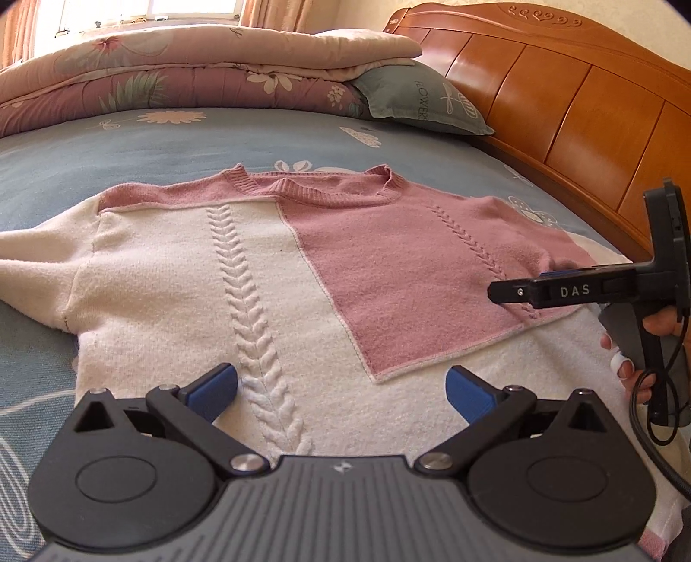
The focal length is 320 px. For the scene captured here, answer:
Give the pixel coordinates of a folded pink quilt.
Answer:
[172, 73]

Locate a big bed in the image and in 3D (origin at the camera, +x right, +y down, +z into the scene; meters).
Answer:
[181, 143], at (-0.233, -0.217, 0.391)

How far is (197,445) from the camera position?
64 millimetres

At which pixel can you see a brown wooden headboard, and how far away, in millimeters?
(561, 100), 640 millimeters

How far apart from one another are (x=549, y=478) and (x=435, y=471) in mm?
24

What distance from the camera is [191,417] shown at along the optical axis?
77 millimetres

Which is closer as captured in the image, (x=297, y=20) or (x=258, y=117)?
(x=258, y=117)

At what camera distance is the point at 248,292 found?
0.632 ft

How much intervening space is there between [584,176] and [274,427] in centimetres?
91.7

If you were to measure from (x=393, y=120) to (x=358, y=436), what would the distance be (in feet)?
2.763

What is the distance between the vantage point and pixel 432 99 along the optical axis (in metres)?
0.749

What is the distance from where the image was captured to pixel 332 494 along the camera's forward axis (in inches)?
1.94

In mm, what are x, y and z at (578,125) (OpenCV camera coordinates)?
(650, -458, 613)

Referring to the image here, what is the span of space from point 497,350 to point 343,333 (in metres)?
0.109

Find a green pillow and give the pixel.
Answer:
(414, 100)

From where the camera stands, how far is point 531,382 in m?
0.184

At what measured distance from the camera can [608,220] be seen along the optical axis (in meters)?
0.589

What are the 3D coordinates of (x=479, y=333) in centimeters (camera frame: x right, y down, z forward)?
(9.6, 2.9, 20.9)

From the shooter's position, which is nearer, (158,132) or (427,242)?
(427,242)

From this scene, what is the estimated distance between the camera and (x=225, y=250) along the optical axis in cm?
22.1

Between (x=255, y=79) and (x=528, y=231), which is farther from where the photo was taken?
(x=255, y=79)
